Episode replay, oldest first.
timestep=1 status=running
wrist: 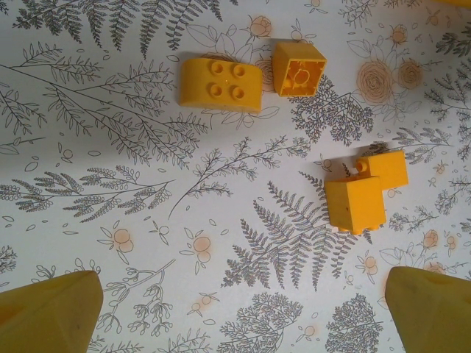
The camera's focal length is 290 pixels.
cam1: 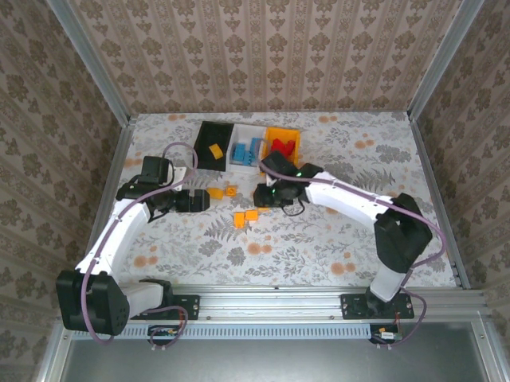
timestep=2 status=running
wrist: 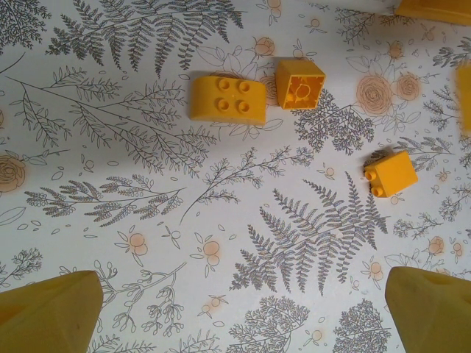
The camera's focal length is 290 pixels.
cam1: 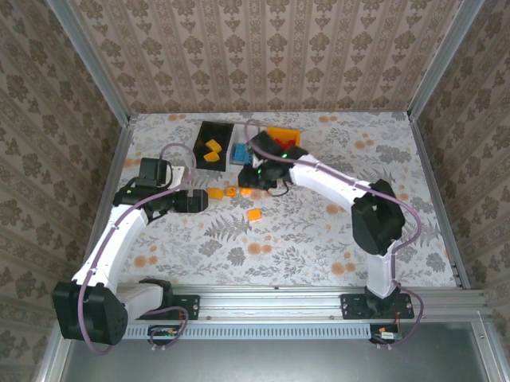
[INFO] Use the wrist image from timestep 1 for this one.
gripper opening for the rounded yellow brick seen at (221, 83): 1.4 inches
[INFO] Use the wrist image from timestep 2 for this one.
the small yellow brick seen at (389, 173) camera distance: 10.1 inches
